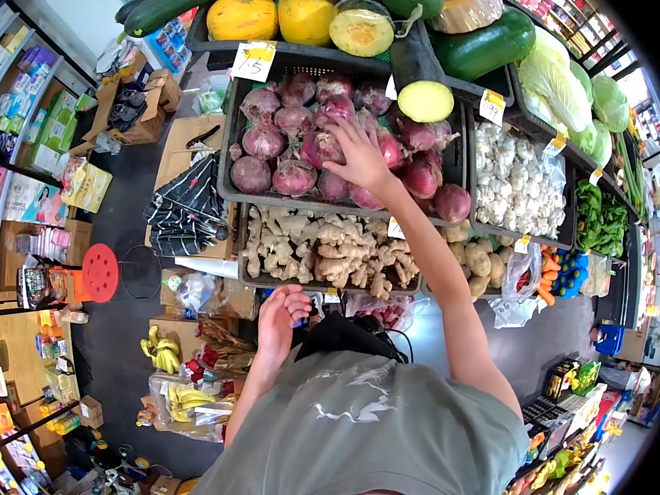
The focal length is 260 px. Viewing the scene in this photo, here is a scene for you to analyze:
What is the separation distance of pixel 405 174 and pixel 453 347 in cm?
38.6

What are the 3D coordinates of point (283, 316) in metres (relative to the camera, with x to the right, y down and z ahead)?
(-0.080, 0.120, 0.432)

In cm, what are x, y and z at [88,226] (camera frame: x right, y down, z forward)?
(-171.4, -17.1, 121.1)

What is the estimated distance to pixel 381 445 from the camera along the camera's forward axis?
183mm

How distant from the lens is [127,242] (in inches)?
55.15

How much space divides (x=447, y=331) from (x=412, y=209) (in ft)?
0.656

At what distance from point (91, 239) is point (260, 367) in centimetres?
197.9

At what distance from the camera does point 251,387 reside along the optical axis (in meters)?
0.373

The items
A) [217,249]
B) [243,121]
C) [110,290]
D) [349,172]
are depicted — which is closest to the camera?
[349,172]

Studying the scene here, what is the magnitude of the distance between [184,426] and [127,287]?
42.11 inches

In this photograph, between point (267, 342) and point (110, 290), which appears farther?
point (110, 290)

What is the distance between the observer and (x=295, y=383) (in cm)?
43.5

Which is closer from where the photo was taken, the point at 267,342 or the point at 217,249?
the point at 267,342

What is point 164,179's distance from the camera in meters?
0.637

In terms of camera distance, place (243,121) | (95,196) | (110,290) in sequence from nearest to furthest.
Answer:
(243,121) < (110,290) < (95,196)

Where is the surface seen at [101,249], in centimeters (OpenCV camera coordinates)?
(-120.9, -0.1, 95.9)

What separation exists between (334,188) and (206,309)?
918 millimetres

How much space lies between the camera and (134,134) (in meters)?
1.236

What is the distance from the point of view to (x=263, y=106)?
50.2cm

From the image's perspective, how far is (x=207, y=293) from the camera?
3.361ft

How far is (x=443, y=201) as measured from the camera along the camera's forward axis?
0.528 m

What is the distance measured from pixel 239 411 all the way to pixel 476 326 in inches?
15.96

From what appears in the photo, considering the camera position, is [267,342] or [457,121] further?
[457,121]
